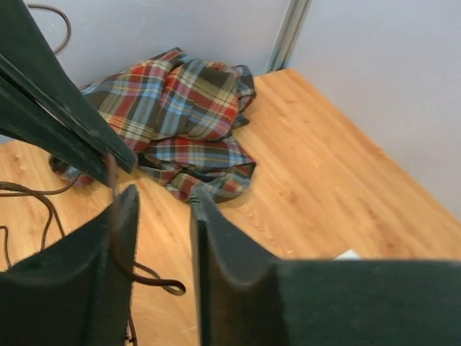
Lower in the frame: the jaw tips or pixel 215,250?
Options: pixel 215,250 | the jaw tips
pixel 215,250
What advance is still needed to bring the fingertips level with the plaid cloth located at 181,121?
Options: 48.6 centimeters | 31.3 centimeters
31.3 centimeters
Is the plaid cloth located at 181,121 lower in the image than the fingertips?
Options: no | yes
no
